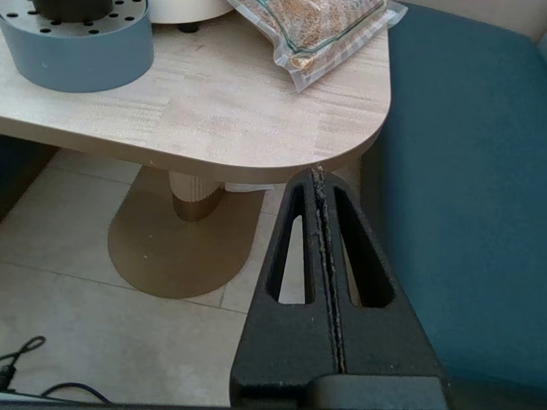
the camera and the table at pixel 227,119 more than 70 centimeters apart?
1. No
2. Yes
1.
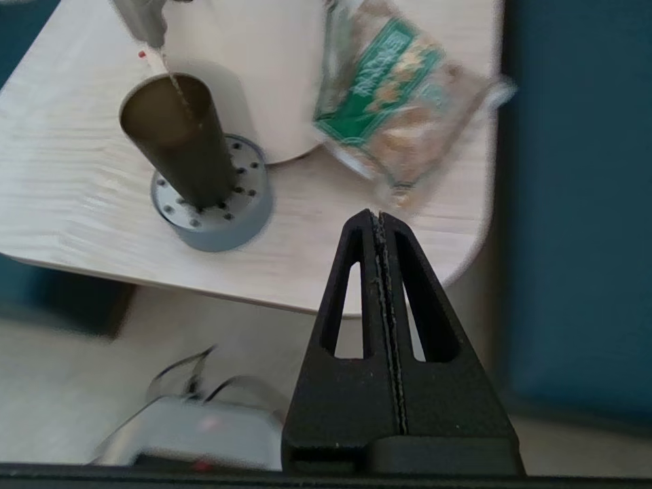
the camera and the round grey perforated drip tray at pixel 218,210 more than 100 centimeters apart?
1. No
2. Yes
1.
